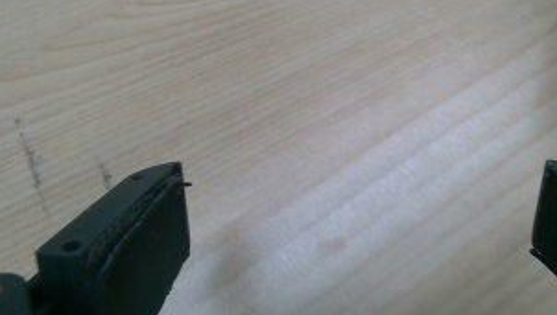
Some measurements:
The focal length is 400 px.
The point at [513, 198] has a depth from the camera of 5 in.
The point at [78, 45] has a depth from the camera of 6 in.
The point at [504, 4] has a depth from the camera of 6 in.
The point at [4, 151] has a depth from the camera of 6 in.
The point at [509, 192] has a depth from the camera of 5 in.
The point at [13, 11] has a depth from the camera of 7 in.
